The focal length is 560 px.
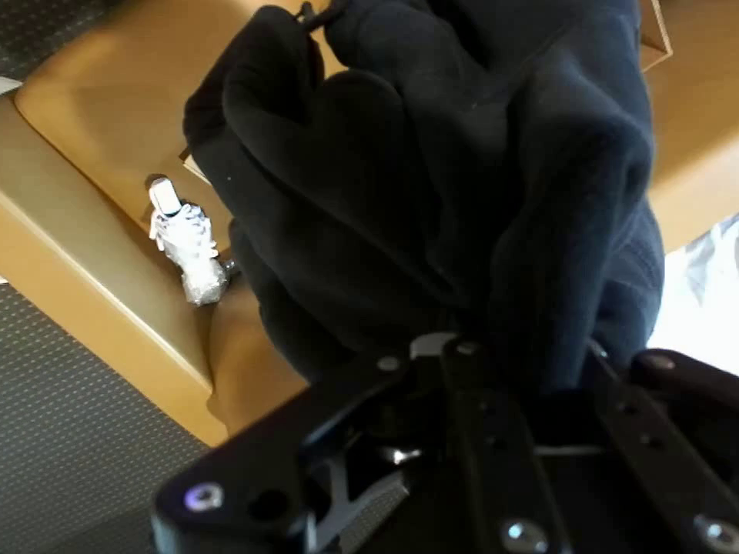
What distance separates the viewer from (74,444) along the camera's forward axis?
5.219 feet

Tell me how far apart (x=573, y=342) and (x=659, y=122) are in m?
0.917

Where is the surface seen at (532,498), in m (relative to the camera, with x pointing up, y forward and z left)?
(-0.030, 0.075, -0.022)

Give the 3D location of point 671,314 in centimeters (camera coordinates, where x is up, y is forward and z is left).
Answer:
(-8.2, 122.1, -66.5)

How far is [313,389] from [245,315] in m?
1.006

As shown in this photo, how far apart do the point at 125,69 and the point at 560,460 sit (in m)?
1.064

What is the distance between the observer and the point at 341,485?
112 millimetres

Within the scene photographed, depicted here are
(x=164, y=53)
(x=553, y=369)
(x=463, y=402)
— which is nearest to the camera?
(x=463, y=402)

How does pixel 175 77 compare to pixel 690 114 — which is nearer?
pixel 690 114

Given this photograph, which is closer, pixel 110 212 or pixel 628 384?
pixel 628 384

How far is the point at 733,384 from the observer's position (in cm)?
11.3

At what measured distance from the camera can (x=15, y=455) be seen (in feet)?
5.184

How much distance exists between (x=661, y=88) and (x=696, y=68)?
6.2 cm

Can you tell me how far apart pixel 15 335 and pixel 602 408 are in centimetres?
165.3

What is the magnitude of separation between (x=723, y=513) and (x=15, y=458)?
1884 mm

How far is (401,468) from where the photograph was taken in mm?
124

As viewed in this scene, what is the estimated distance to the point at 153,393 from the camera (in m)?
0.978

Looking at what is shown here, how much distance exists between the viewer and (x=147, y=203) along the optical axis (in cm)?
108.3

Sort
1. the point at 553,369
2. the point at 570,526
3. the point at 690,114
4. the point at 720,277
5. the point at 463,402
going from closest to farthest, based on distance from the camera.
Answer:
the point at 570,526, the point at 463,402, the point at 553,369, the point at 690,114, the point at 720,277

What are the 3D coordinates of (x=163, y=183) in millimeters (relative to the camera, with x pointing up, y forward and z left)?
(171, 1045, 375)

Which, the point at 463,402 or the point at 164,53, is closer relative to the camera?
the point at 463,402

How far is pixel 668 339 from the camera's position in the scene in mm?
1222

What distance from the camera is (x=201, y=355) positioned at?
102.7 centimetres
